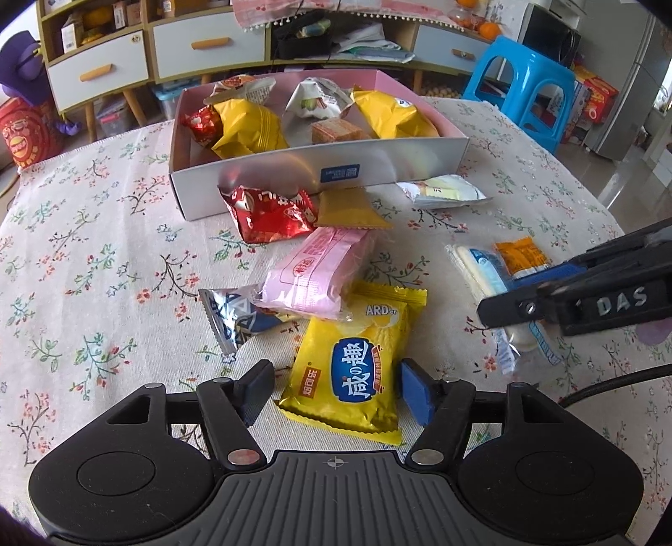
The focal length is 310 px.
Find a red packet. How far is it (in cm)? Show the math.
Position in the image: (267, 216)
Edges: (268, 191), (268, 242)
Apparent span = 242 - 191 = 51 px
Real span ≈ 3.4 cm
Depth = focal length * real span / apparent span = 310 * 3.4 / 51 = 20.7 cm
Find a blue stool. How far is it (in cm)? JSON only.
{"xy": [535, 71], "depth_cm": 69.2}
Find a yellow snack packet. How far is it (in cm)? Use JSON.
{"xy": [341, 385], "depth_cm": 14.0}
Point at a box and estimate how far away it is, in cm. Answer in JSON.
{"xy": [318, 167], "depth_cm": 22.0}
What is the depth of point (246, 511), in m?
0.044
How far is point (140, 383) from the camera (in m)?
0.148
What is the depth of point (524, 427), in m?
0.064
